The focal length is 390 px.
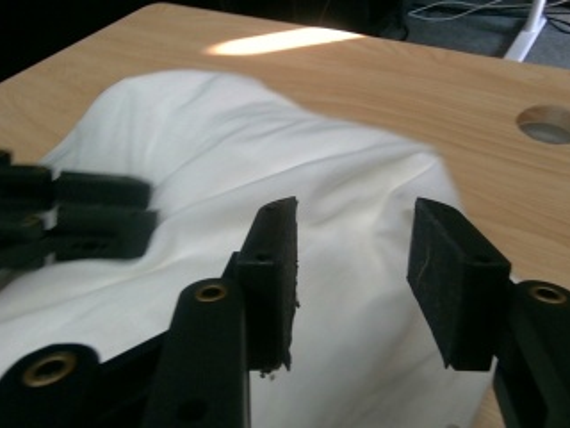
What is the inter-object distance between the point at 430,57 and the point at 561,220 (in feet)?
0.711

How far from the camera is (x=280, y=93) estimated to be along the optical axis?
36.5cm

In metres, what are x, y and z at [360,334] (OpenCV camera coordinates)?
(0.033, 0.052, 0.167)

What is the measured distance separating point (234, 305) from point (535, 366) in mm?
47

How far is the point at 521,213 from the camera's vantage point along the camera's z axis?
231 millimetres

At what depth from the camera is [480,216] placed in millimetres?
235

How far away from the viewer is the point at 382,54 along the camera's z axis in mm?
387

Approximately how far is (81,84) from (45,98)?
38mm

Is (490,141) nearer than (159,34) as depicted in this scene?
Yes

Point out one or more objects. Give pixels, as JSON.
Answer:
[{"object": "cloth", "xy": [207, 161]}]

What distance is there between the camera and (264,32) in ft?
1.515

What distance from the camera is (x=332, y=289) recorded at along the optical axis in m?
0.172

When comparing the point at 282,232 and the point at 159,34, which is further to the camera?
the point at 159,34

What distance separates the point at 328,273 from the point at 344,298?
1.3 centimetres

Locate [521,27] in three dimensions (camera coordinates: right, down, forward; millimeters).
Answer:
(1003, -792, 1556)

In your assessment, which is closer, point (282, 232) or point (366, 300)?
point (282, 232)

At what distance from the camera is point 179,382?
50 millimetres

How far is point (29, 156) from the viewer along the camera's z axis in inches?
14.14
